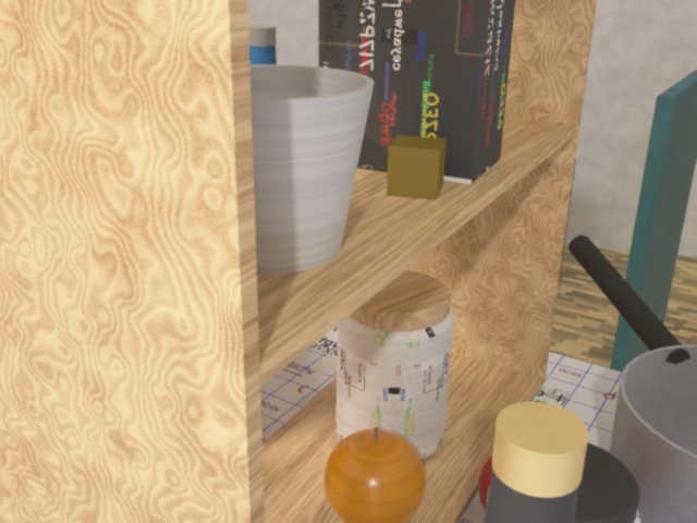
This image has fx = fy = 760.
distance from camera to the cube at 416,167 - 42 cm
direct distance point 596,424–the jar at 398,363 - 22 cm
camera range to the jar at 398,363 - 54 cm
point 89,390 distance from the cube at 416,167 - 21 cm
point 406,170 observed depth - 42 cm
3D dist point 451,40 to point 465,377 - 36 cm
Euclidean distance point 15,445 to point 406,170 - 24 cm
